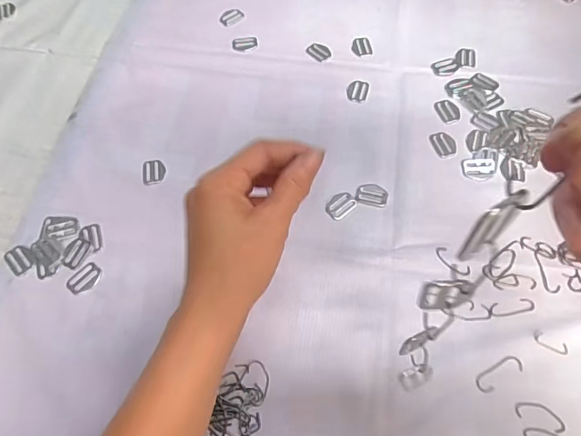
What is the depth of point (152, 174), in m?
0.492
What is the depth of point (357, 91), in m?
0.543
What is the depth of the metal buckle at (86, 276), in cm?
43.4
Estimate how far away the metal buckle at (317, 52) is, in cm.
57.6
